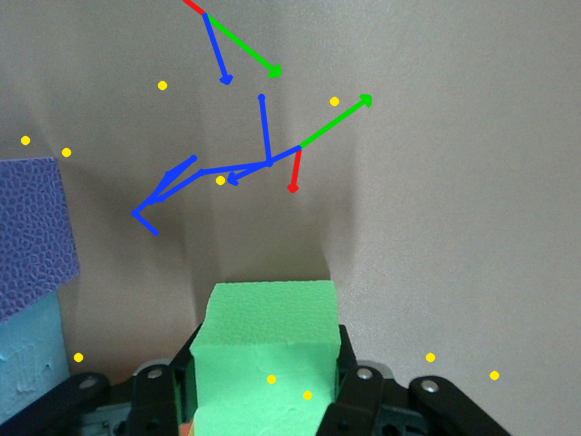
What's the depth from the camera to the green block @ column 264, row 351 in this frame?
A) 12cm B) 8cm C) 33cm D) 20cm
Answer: A
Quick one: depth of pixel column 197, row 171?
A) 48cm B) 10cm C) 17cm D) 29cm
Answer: C
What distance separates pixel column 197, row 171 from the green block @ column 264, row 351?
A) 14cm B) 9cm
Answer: B
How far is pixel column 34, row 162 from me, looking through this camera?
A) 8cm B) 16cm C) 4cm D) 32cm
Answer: B
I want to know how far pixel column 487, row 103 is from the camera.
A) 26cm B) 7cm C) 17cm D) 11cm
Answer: C
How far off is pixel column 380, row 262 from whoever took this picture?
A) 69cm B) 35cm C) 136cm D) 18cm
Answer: D
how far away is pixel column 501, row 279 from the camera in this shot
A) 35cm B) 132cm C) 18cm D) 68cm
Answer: C
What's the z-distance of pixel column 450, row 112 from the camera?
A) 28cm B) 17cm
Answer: B
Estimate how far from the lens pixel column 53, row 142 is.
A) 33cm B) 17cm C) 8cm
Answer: B
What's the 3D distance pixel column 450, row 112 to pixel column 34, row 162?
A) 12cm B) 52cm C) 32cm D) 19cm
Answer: D
